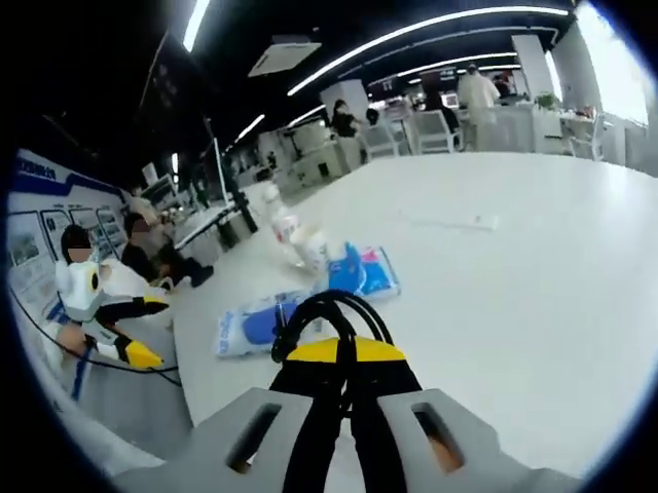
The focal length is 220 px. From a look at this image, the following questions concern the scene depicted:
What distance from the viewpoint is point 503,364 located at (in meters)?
0.15

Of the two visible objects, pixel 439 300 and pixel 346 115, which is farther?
pixel 346 115

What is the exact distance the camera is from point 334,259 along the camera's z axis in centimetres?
44.4

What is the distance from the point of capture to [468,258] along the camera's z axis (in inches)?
12.09

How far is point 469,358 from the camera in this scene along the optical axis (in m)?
0.18

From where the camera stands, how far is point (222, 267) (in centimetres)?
63.2

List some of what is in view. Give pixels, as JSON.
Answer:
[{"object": "coiled black cable", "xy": [331, 312]}]

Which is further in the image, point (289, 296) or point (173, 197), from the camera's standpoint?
point (173, 197)

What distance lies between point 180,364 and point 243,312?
0.19 meters

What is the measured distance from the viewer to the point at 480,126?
113.9 centimetres

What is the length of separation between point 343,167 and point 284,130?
188.1cm

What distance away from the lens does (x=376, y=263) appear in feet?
1.24

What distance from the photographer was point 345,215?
24.67 inches

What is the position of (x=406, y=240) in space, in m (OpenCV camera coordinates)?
(0.126, 0.002, 0.411)

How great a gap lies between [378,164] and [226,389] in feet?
3.58

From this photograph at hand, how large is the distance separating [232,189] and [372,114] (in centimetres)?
271.4

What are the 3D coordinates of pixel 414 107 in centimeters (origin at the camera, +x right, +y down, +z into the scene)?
(120.5, -218.4, 296.5)

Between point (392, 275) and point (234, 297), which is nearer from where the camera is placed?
point (392, 275)
